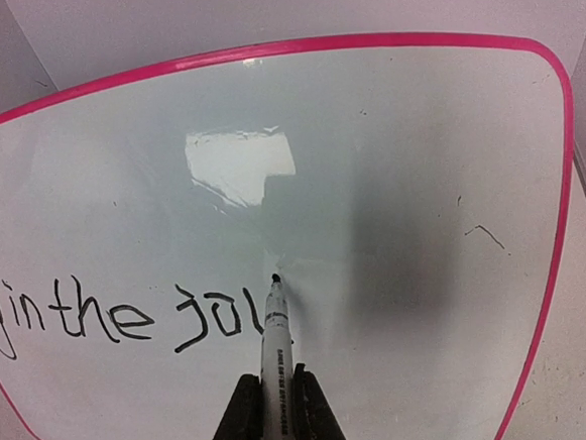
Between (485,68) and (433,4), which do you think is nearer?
(485,68)

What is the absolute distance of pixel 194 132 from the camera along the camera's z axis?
0.453 ft

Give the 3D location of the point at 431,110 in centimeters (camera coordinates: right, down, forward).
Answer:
(5.6, -4.4, 12.8)

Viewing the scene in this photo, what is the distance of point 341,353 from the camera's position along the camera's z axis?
16.6 cm

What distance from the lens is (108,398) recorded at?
0.20 meters

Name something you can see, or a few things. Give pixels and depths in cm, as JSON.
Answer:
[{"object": "whiteboard", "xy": [393, 173], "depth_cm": 13.8}, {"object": "white marker", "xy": [274, 339], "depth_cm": 10.8}]

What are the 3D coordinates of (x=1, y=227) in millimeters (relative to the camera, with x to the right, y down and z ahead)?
(-179, 5, 162)

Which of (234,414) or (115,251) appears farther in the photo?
(115,251)

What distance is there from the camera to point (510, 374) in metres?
0.17

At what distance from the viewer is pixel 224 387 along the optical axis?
0.590ft

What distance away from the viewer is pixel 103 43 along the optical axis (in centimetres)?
63.1

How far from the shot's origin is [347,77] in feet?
0.41

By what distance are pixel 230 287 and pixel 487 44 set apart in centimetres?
15.8

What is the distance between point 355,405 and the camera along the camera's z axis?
0.18 meters

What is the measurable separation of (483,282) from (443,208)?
1.77 inches

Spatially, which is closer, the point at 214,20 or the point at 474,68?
the point at 474,68

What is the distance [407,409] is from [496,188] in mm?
132

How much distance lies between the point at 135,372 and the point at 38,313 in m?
0.08
